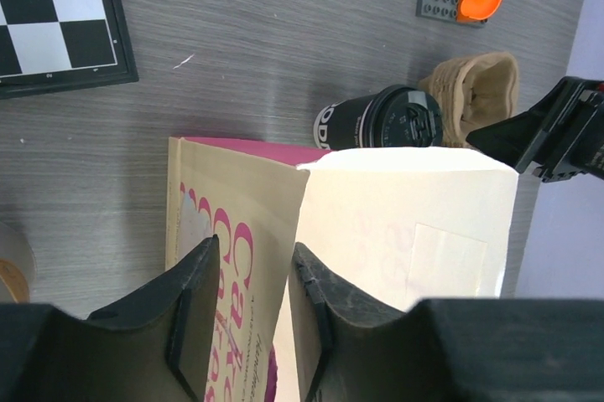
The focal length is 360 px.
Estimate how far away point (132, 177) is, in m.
0.35
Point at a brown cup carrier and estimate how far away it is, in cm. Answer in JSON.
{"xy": [469, 73], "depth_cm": 44.2}
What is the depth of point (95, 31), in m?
0.30
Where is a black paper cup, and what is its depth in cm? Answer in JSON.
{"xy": [393, 117], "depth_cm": 32.6}
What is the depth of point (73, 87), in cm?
29.8
